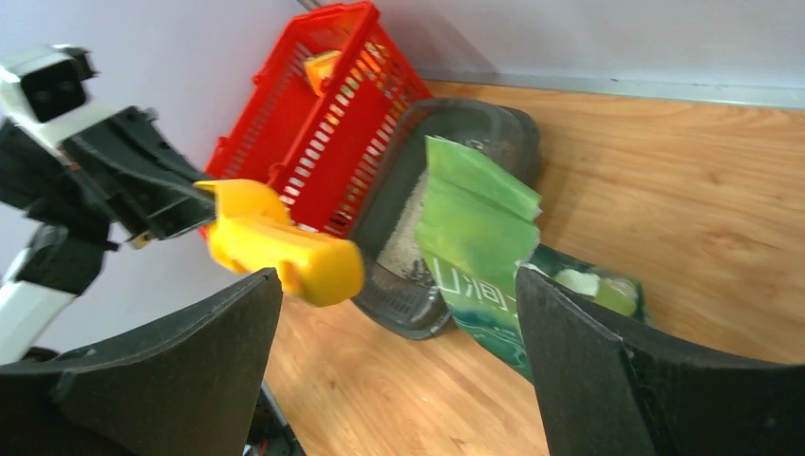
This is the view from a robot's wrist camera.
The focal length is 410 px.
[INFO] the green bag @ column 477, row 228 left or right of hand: right
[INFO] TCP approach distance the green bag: 13.4 cm
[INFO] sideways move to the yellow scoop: 5.6 cm to the left
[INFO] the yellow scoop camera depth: 17.7 cm
